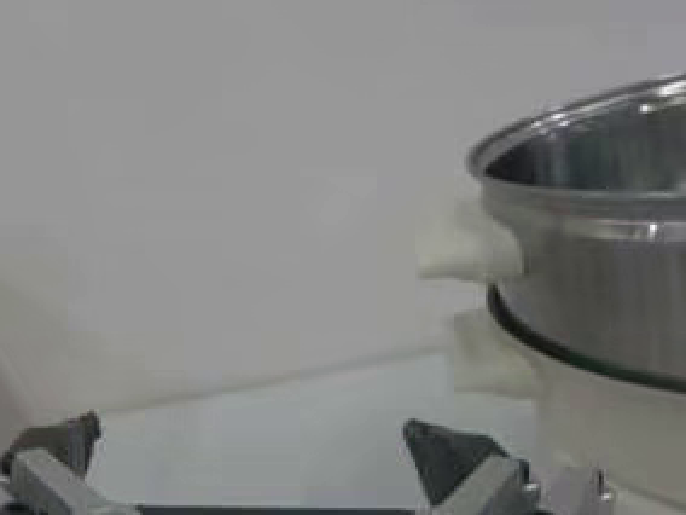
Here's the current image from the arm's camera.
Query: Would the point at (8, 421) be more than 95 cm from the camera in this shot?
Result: No.
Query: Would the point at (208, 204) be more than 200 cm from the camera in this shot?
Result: No.
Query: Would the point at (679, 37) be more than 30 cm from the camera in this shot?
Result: Yes.
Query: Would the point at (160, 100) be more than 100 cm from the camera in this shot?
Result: No.
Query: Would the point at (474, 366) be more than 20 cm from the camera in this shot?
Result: Yes.
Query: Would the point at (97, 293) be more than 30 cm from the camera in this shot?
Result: Yes.
